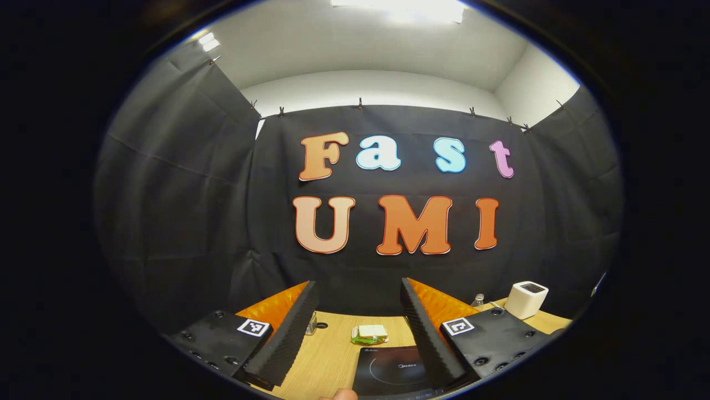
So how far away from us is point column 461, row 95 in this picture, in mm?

Close to 1719 millimetres.

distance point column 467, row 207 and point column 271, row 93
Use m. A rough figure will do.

2.85 metres or so.

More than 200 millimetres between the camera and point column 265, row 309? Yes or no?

No

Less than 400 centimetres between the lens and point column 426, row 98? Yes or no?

Yes

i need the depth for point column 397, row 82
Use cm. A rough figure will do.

Around 182 centimetres.

